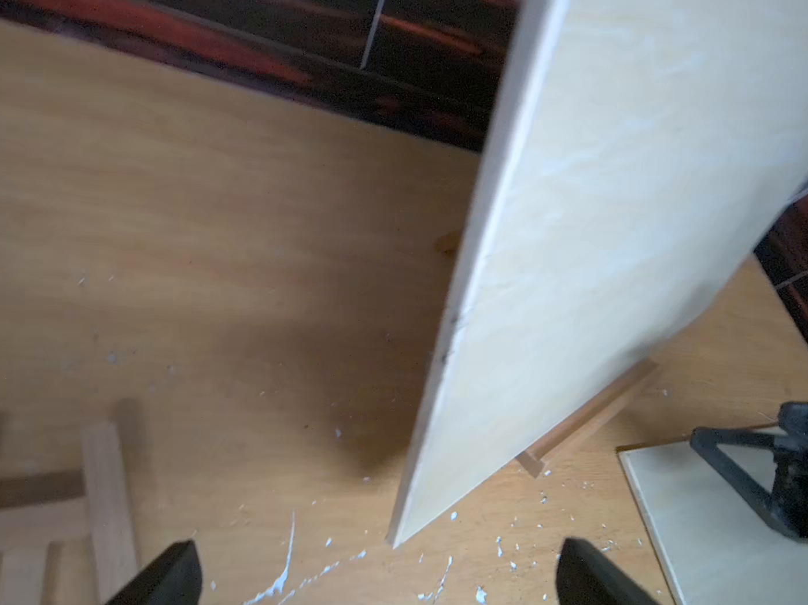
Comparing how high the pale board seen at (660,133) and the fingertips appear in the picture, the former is higher.
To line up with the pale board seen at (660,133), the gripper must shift right.
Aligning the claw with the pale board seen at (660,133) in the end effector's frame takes 9.6 centimeters right and 8.8 centimeters up.
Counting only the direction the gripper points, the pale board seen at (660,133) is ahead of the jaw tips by 8.2 centimeters.
